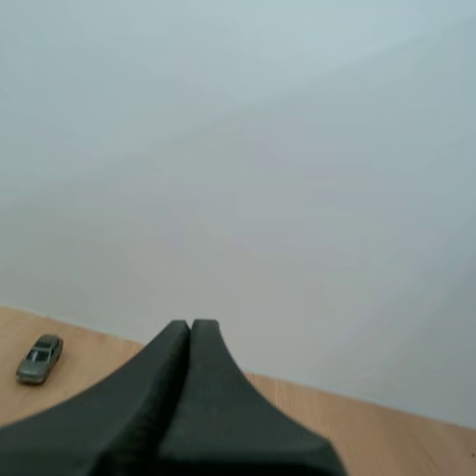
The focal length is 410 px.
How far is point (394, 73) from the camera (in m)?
0.431
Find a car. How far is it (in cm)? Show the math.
Position in the image: (35, 369)
Edge pixels: (28, 352), (52, 368)
Apparent span = sqrt((52 - 28)**2 + (368 - 352)**2) = 29 px
Real span ~ 2.8 cm
Depth = focal length * real span / apparent span = 410 * 2.8 / 29 = 39.6 cm
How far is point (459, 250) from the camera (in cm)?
47.7
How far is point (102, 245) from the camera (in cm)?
47.8
